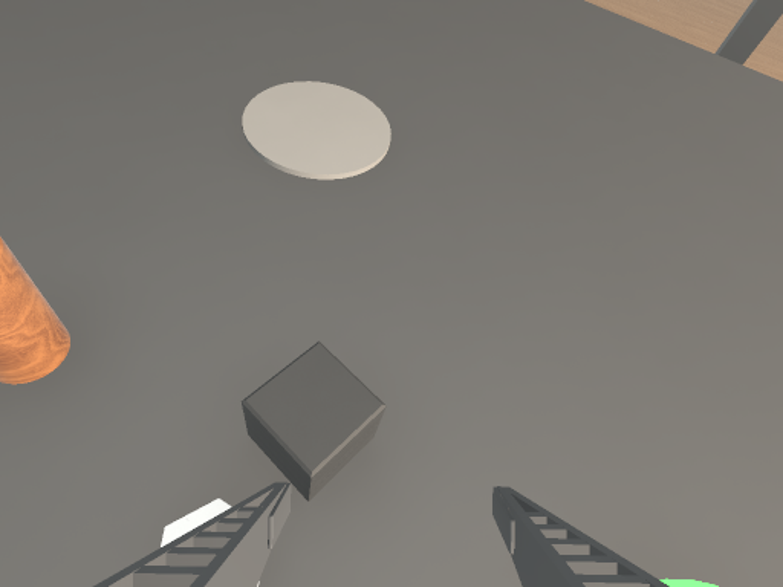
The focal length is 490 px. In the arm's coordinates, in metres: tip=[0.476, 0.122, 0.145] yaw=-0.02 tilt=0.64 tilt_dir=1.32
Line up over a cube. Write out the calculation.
Cube: pixel (312, 419)
Going straight down, the gripper lands at: (368, 531)
Offset right in the image ≈ -0.027 m
Offset up in the image ≈ 0.029 m
Image right, in the arm's axes = (cos(yaw), sin(yaw)) = (cos(-0.02), sin(-0.02)) = (1.000, -0.020)
Image up, in the arm's axes = (-sin(yaw), cos(yaw)) = (0.020, 1.000)
Move = offset right · image right + offset up · image up = -0.027 · (1.000, -0.020) + 0.029 · (0.020, 1.000) = (-0.026, 0.030) m
Goal = tip + move = (0.476, 0.122) + (-0.026, 0.030) = (0.450, 0.152) m
Distance to move = √((-0.026)² + 0.030²) = 0.040 m
Lined up before moving (within 0.02 m)? 0.040 ≥ 0.02, so no
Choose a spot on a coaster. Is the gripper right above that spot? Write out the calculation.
Coaster: pixel (315, 130)
Going straight down, the gripper lands at: (368, 531)
Offset right in the image ≈ -0.046 m
Offset up in the image ≈ 0.236 m
Image right, in the arm's axes = (cos(yaw), sin(yaw)) = (cos(-0.02), sin(-0.02)) = (1.000, -0.020)
Image up, in the arm's axes = (-sin(yaw), cos(yaw)) = (0.020, 1.000)
Move = offset right · image right + offset up · image up = -0.046 · (1.000, -0.020) + 0.236 · (0.020, 1.000) = (-0.041, 0.237) m
Goal = tip + move = (0.476, 0.122) + (-0.041, 0.237) = (0.435, 0.359) m
Distance to move = √((-0.041)² + 0.237²) = 0.241 m
Lined up (within 0.02 m)? 0.241 ≥ 0.02, so no
